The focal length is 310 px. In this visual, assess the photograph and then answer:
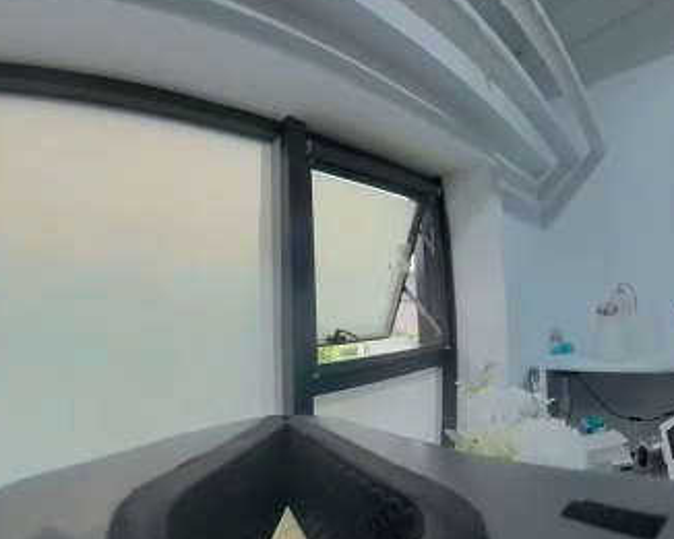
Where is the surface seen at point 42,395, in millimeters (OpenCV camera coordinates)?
(-686, 314, 515)

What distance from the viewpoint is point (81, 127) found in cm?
62.5

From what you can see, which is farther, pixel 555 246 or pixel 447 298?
pixel 555 246

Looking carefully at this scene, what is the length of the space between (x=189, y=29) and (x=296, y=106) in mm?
423

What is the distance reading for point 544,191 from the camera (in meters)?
2.130

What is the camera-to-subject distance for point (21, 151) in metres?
0.518

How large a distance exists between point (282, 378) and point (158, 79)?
95.9 cm

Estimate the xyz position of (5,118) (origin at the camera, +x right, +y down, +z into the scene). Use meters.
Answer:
(-0.835, -0.401, 0.482)

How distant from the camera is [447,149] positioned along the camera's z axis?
4.268 feet

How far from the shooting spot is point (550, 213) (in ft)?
6.932

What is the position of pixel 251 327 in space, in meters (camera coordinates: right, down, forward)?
(-0.258, 0.179, 0.921)

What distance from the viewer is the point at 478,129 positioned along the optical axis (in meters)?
1.517

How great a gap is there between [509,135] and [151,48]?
5.623 feet

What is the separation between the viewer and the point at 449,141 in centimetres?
122.6

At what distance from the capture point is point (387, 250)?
1545 mm

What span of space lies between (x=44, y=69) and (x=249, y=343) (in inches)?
38.89

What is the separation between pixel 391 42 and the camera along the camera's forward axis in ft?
3.071

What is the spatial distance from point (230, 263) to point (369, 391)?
0.709 m

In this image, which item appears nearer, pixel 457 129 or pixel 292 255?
pixel 292 255

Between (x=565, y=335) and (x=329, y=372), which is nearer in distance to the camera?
(x=329, y=372)

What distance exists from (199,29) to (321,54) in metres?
0.352

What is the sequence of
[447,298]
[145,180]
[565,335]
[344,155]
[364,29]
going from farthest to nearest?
1. [565,335]
2. [447,298]
3. [344,155]
4. [364,29]
5. [145,180]

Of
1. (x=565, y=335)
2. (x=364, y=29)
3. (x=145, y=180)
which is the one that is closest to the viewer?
(x=145, y=180)
